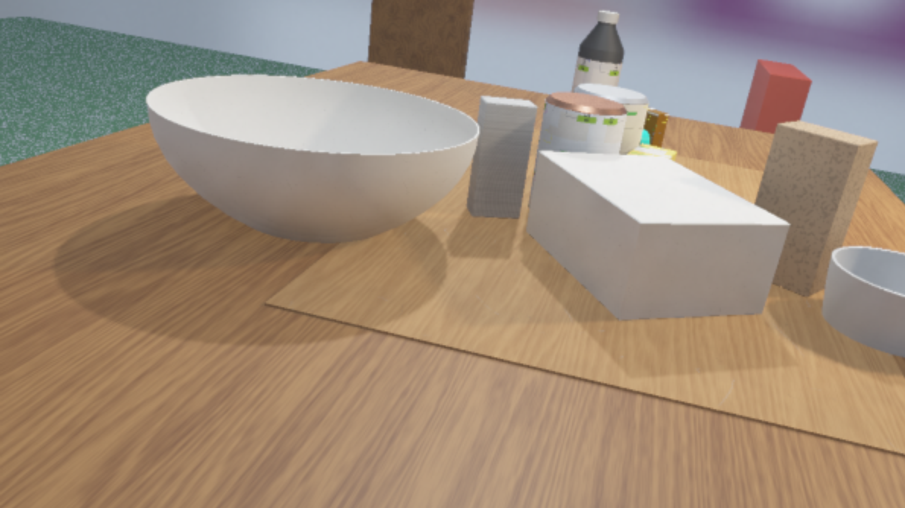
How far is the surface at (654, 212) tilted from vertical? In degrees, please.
90
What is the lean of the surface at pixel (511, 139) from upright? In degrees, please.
0
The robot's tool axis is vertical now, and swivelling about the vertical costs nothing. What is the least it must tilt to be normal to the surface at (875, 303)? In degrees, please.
83
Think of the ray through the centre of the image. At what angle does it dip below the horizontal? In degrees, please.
22
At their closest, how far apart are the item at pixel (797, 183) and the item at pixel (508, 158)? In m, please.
0.195
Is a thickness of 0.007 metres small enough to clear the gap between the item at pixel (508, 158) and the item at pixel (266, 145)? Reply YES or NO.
YES
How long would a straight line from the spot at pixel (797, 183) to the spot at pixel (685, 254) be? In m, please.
0.149
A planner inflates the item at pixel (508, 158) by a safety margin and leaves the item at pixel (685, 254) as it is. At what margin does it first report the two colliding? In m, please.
0.032
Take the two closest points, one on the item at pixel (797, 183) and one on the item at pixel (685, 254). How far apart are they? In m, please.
0.037
